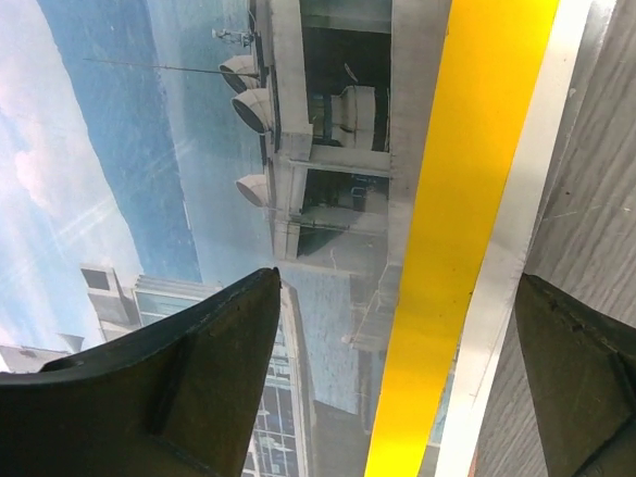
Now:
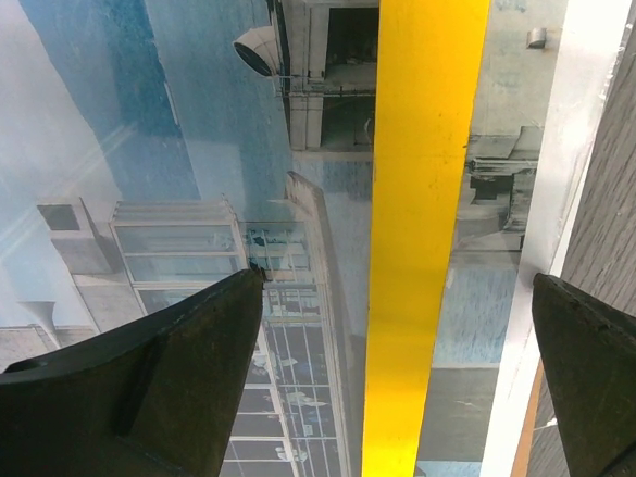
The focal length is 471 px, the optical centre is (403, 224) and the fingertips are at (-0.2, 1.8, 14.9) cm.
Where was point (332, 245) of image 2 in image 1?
[302, 330]
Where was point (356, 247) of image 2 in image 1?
[321, 335]
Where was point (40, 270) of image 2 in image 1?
[77, 313]
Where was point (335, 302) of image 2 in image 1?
[303, 373]
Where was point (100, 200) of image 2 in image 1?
[127, 272]
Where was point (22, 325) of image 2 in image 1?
[57, 350]
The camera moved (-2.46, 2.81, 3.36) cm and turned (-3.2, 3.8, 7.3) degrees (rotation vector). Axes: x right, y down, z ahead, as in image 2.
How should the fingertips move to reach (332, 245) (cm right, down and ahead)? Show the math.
Same point in image 1: (302, 330)
Lens distortion: small
Corrected for the turn = (302, 330) rotated by (3.2, -3.8, -7.3) degrees = (283, 318)
Shift in y = 318 - 245 = 73 px
Pixels from centre = 318 - 224 = 94 px
Depth = (focal length * move down - pixels from centre * move ahead) / shift = (471 * 2.81 - 94 * 3.36) / 73 = (1323.51 - 315.84) / 73 = 1007.67 / 73 = 13.8 cm
Right of the camera = (x - centre x) * depth / focal length = (332 - 403) * 13.8 / 471 = -2.1 cm
Down from the camera = (y - centre y) * depth / focal length = (245 - 224) * 13.8 / 471 = 0.6 cm
Offset = (right, down, depth) - fingertips = (-2.1, 0.6, 13.8) - (-0.2, 1.8, 14.9) = (-1.9, -1.2, -1.1) cm
Between the fingers? maybe
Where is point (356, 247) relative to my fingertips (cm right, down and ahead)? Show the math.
Same point in image 1: (321, 335)
Lens distortion: small
Corrected for the turn = (321, 335) rotated by (3.2, -3.8, -7.3) degrees = (303, 320)
Shift in y = 320 - 247 = 73 px
Pixels from centre = 320 - 224 = 96 px
Depth = (focal length * move down - pixels from centre * move ahead) / shift = (471 * 2.81 - 96 * 3.36) / 73 = (1323.51 - 322.56) / 73 = 1000.95 / 73 = 13.7 cm
Right of the camera = (x - centre x) * depth / focal length = (356 - 403) * 13.7 / 471 = -1.4 cm
Down from the camera = (y - centre y) * depth / focal length = (247 - 224) * 13.7 / 471 = 0.7 cm
Offset = (right, down, depth) - fingertips = (-1.4, 0.7, 13.7) - (-0.2, 1.8, 14.9) = (-1.2, -1.1, -1.2) cm
Between the fingers? maybe
